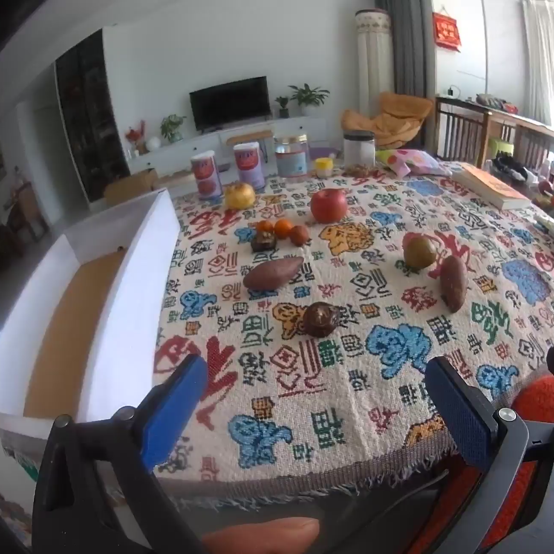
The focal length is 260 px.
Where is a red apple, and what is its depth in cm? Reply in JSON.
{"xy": [328, 203], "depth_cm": 43.4}
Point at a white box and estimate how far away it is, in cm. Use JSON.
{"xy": [117, 373], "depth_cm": 18.6}
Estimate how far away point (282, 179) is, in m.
0.66
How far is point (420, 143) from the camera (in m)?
2.23
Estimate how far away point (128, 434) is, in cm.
5.2
